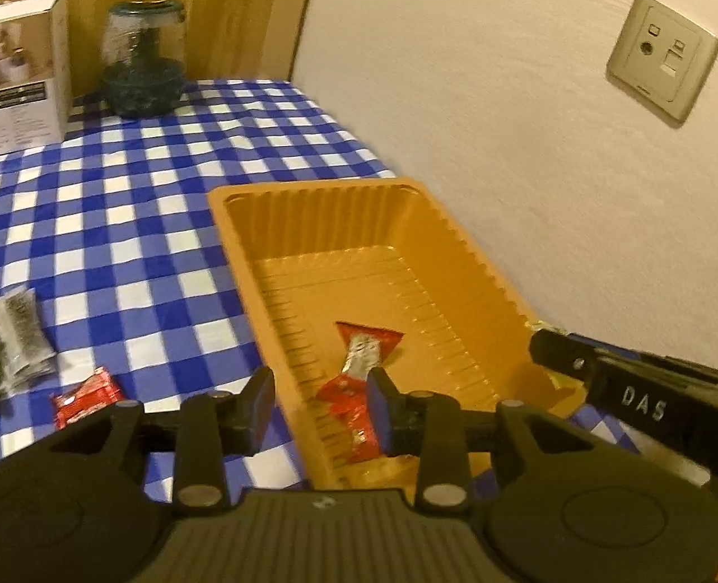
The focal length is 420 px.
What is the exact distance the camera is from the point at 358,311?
36.5 centimetres

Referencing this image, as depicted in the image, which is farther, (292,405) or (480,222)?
(480,222)

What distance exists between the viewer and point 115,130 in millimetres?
461

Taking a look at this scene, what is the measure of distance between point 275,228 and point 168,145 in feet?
0.768

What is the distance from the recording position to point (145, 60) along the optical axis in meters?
0.436

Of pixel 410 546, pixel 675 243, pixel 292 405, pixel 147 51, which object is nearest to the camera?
pixel 410 546

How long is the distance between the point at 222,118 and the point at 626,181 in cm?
51.9

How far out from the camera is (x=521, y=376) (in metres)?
0.321

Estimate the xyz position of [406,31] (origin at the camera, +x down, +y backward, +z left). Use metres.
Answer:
(-0.334, -0.465, -0.068)

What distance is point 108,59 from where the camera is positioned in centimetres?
41.6

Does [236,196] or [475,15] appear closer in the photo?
[236,196]

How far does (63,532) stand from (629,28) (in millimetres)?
433

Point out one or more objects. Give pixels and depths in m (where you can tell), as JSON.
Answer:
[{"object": "dark glass jar", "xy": [144, 66]}, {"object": "white carton", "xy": [17, 77], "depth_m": 0.318}, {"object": "orange plastic tray", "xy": [244, 261]}, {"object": "table", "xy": [121, 199], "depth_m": 0.379}]

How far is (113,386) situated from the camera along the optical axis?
9.54 inches

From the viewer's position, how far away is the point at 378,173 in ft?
1.763

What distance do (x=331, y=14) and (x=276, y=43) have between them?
126 mm

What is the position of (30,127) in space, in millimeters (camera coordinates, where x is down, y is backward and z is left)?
(-205, -375, 410)

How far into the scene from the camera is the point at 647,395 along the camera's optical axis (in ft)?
0.386
